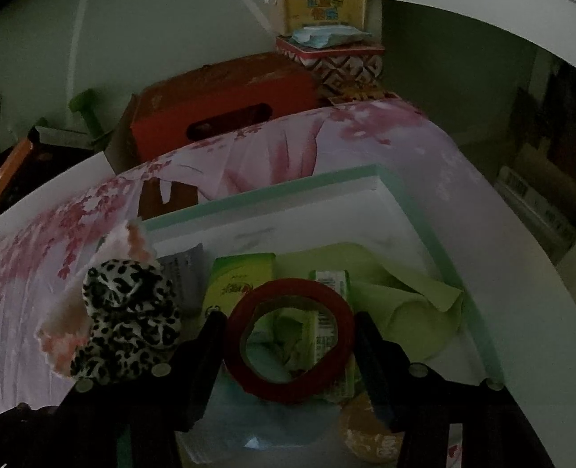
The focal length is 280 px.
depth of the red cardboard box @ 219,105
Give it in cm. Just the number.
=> 42.2
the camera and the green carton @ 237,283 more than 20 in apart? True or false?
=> False
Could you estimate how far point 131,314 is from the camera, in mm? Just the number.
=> 127
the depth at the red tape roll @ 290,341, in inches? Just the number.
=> 6.2
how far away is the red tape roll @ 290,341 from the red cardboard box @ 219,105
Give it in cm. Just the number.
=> 40.7
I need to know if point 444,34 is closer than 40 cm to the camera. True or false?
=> False
